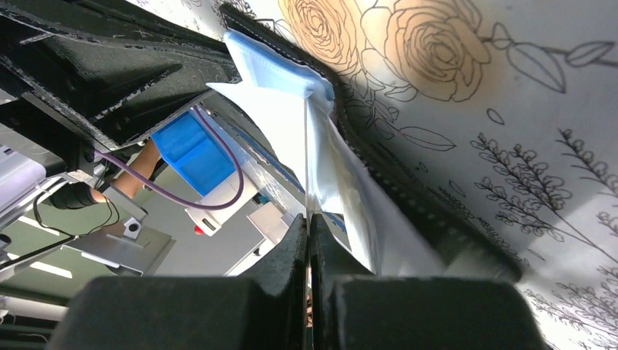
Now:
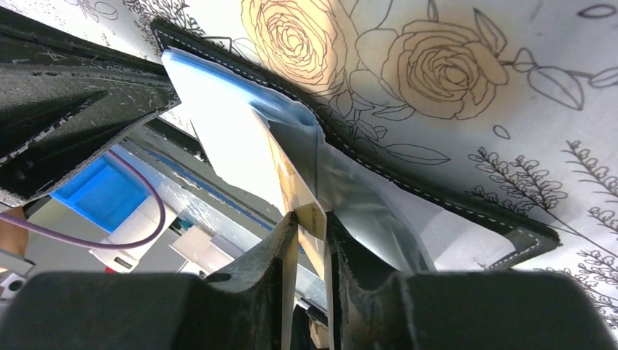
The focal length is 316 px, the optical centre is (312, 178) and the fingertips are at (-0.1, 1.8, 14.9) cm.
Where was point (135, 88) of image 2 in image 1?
[204, 63]
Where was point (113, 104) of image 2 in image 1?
[186, 76]
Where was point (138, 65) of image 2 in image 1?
[208, 44]
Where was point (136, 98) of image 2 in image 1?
[205, 72]
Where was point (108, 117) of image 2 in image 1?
[183, 87]
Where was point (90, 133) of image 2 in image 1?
[169, 99]
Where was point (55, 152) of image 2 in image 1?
[144, 112]
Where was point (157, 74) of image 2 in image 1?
[223, 52]
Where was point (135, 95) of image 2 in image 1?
[204, 69]
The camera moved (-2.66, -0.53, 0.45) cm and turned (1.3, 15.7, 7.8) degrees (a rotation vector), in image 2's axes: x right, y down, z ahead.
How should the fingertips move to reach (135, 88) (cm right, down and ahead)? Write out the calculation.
Same point in image 1: (204, 63)
Lens distortion: small
Corrected for the turn = (204, 63) rotated by (-1.3, -15.7, -7.8) degrees = (78, 78)
Parallax in x = 78 - 135 = -57 px
Pixels from centre = 78 - 312 = -234 px
Depth = (focal length * move right - pixels from centre * move ahead) / parallax = (316 * (-2.66) - (-234) * 0.45) / (-57) = (-840.56 - (-105.3)) / (-57) = -735.26 / (-57) = 12.9 cm
Right of the camera = (x - centre x) * depth / focal length = (135 - 312) * 12.9 / 316 = -7.2 cm
Down from the camera = (y - centre y) * depth / focal length = (88 - 178) * 12.9 / 316 = -3.7 cm
Offset = (right, down, depth) - fingertips = (-7.2, -3.7, 12.9) - (-0.1, 1.8, 14.9) = (-7.1, -5.5, -2.0) cm
Between the fingers? no
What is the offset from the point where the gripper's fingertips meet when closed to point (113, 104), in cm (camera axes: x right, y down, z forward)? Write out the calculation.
Same point in image 1: (186, 76)
Lens distortion: small
Corrected for the turn = (186, 76) rotated by (-1.3, -15.7, -7.8) degrees = (56, 94)
Parallax in x = 56 - 113 = -57 px
Pixels from centre = 56 - 312 = -256 px
Depth = (focal length * move right - pixels from centre * move ahead) / parallax = (316 * (-2.66) - (-256) * 0.45) / (-57) = (-840.56 - (-115.2)) / (-57) = -725.36 / (-57) = 12.7 cm
Right of the camera = (x - centre x) * depth / focal length = (113 - 312) * 12.7 / 316 = -8.0 cm
Down from the camera = (y - centre y) * depth / focal length = (104 - 178) * 12.7 / 316 = -3.0 cm
Offset = (right, down, depth) - fingertips = (-8.0, -3.0, 12.7) - (-0.1, 1.8, 14.9) = (-7.9, -4.8, -2.2) cm
Between the fingers? no
